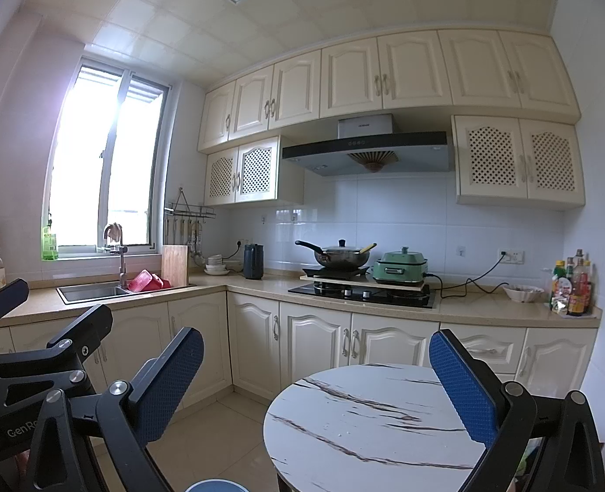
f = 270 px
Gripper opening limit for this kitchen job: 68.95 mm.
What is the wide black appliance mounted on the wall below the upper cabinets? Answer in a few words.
A range hood
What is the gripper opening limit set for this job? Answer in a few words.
68.95 mm
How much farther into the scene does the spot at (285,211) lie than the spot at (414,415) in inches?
63.5 in.
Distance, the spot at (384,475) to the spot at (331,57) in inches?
76.8 in.
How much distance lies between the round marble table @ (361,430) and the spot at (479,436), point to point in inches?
19.5 in.
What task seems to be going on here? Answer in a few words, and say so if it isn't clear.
No clear task yet
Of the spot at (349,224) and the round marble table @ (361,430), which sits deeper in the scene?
The spot at (349,224).
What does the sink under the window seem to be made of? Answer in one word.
Metal
